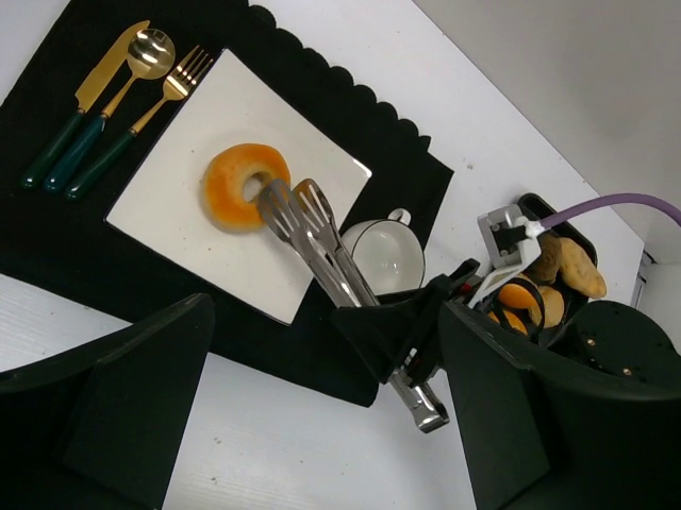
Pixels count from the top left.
- Depth reading at the white cup seen at (385, 253) in cm? Reply in plain English.
- Its depth is about 51.9 cm.
- Could you tell me how far apart the surface at (218, 462) and the white cup seen at (385, 253) really are in cm? Reply in plain English.
- Roughly 30.1 cm in a straight line.
- Is the surface at (218, 462) nearer the camera than the surface at (442, 456), or is it the reverse? Reply in plain English.
- Going with the surface at (218, 462).
